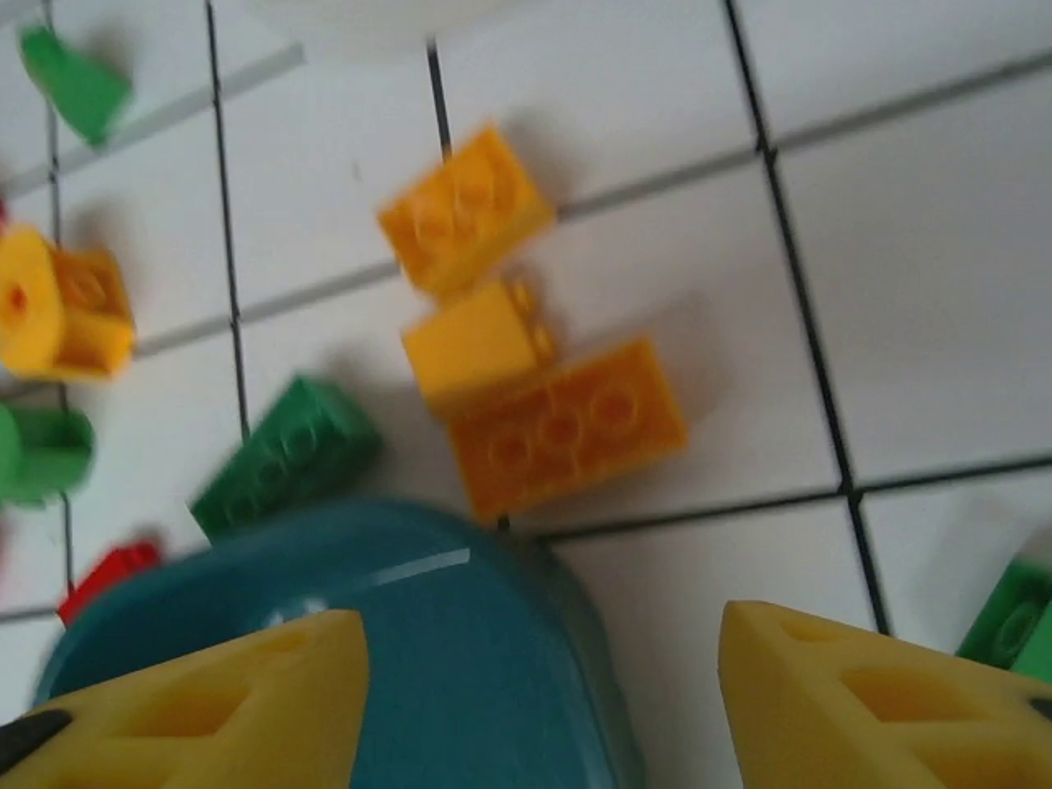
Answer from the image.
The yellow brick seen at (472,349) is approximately four centimetres in width.
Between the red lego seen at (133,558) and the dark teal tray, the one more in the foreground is the dark teal tray.
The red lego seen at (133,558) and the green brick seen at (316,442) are ten centimetres apart.
